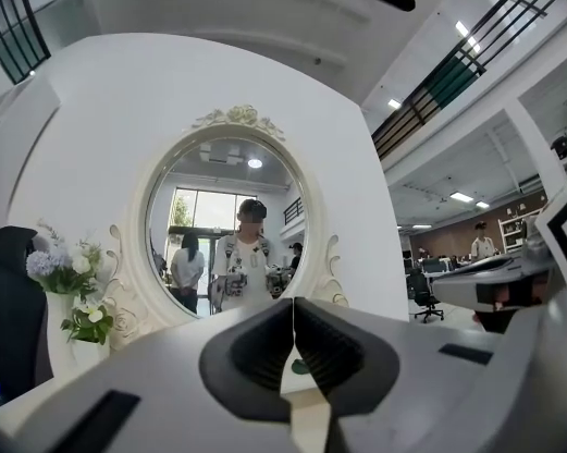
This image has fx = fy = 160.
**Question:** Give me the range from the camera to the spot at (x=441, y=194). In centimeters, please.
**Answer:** Along the camera's viewing axis, the spot at (x=441, y=194) is 298.5cm out.

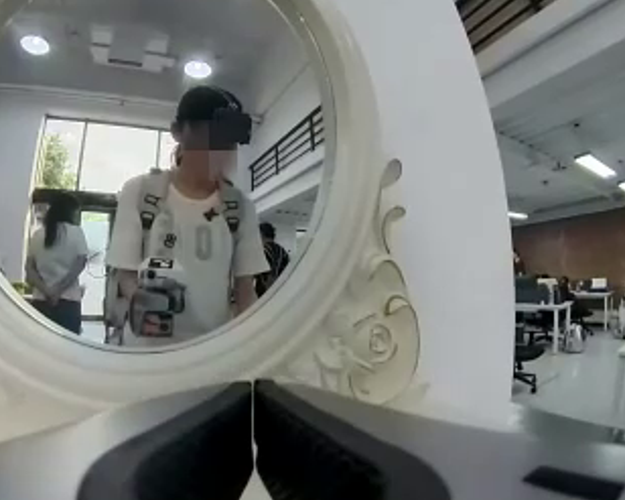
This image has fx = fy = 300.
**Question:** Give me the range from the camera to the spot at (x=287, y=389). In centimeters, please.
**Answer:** Along the camera's viewing axis, the spot at (x=287, y=389) is 10.0cm out.

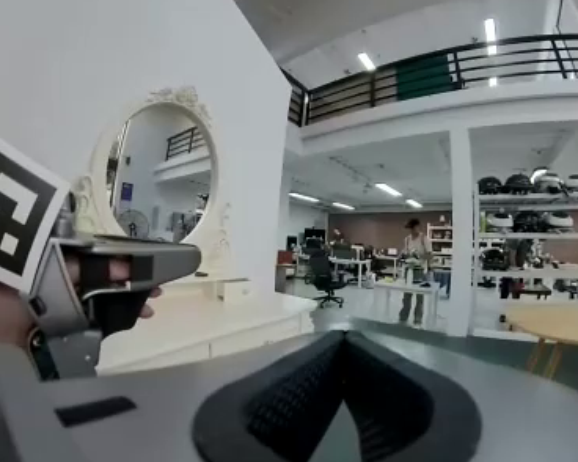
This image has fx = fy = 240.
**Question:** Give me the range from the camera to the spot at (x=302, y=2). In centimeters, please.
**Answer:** Along the camera's viewing axis, the spot at (x=302, y=2) is 330.6cm out.

